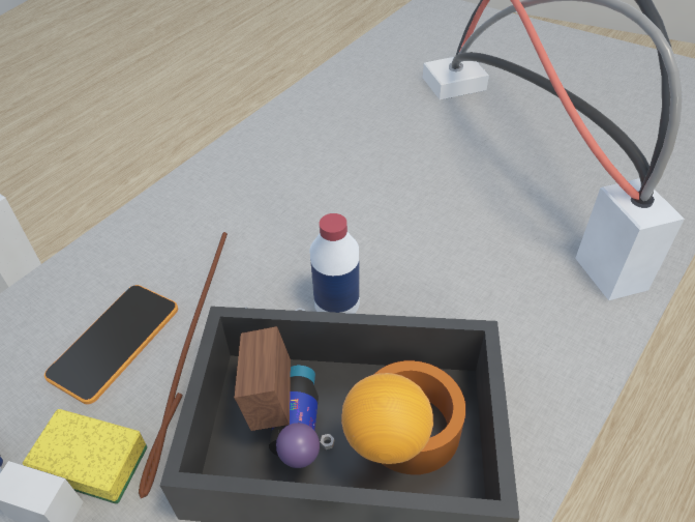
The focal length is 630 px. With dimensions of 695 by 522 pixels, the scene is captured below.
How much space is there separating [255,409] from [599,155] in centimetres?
44.7

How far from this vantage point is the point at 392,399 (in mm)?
527

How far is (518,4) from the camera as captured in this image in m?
0.799

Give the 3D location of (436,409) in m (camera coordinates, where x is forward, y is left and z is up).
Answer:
(0.663, -0.092, -0.155)

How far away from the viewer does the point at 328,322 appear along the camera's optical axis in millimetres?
653

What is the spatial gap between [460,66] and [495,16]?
19.2 centimetres

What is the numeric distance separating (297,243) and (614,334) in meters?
0.396

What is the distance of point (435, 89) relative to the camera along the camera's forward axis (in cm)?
106.8

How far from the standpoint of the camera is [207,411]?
0.625 metres

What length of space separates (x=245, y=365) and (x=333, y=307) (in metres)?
0.161

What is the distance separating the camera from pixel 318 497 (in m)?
0.526

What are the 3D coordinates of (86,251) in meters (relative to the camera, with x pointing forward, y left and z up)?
(0.837, 0.357, 0.013)

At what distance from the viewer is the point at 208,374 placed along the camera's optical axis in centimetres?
62.4

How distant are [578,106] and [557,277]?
0.204 metres

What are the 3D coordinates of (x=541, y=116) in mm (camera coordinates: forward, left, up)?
(1026, -307, 229)

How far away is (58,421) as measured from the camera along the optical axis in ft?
2.044

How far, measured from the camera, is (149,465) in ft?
2.027

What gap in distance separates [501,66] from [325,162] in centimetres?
28.1
